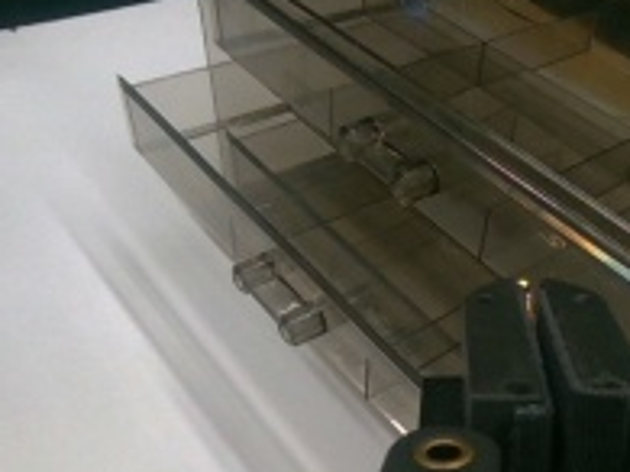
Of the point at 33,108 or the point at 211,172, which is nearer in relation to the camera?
the point at 211,172

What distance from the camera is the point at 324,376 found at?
25.4 centimetres

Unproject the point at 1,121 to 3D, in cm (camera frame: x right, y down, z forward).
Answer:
(-14.8, -5.4, 38.0)

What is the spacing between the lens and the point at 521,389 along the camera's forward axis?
0.073 metres

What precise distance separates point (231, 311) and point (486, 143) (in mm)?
136

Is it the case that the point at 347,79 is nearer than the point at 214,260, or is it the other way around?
the point at 347,79

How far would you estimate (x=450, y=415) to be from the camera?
0.079 metres

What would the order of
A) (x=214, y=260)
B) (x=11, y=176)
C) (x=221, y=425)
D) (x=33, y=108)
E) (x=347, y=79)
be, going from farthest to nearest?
1. (x=33, y=108)
2. (x=11, y=176)
3. (x=214, y=260)
4. (x=221, y=425)
5. (x=347, y=79)

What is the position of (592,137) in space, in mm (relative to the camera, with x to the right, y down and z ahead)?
(92, -33, 225)

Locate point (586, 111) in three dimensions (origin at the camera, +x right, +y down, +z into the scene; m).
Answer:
(0.096, -0.044, 0.239)

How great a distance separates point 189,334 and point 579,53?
18.7 cm

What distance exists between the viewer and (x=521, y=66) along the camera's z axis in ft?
0.862

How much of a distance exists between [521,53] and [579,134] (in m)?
0.058

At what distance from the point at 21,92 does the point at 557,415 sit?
38.5 centimetres

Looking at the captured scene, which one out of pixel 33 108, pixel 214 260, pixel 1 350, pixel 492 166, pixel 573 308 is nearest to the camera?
pixel 573 308

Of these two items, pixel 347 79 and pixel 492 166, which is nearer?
pixel 492 166

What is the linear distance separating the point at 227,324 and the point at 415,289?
7.5 cm

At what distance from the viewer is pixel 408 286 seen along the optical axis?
0.812 feet

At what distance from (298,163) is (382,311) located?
0.287ft

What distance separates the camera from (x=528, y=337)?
83mm

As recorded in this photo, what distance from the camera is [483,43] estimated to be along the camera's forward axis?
0.901 ft

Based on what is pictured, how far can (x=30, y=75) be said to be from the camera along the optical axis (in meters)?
0.417

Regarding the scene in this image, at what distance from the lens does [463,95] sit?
24.5cm
